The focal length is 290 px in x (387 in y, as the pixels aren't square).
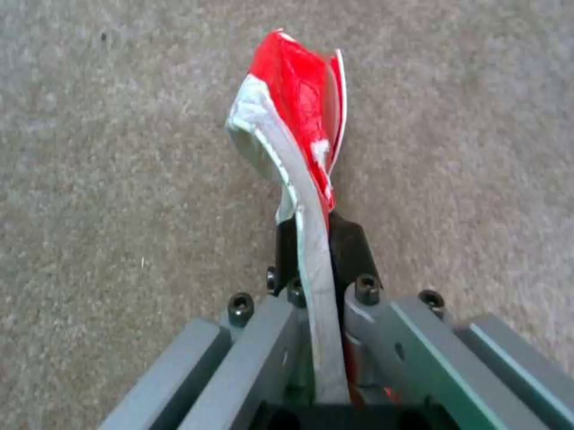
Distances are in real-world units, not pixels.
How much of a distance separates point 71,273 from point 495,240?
237mm

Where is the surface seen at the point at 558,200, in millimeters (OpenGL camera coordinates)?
(176, 7, -187)

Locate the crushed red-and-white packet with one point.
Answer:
(299, 120)

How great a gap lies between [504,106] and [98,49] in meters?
0.265

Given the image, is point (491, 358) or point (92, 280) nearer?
point (491, 358)

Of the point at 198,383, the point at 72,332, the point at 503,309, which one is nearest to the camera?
the point at 198,383

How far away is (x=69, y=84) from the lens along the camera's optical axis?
167 millimetres

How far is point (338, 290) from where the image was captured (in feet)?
0.338

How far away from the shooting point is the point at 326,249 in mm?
106

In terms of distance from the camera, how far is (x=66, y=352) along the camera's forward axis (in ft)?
0.451

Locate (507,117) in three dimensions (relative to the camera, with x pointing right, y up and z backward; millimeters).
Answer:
(150, 50, -197)

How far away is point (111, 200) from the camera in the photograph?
0.155 m

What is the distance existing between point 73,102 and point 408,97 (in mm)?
205

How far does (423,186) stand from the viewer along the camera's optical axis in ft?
0.586

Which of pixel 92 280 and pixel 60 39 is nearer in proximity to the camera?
pixel 92 280

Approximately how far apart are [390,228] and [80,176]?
0.174 m

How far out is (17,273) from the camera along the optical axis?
0.467ft

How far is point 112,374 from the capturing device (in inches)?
5.41
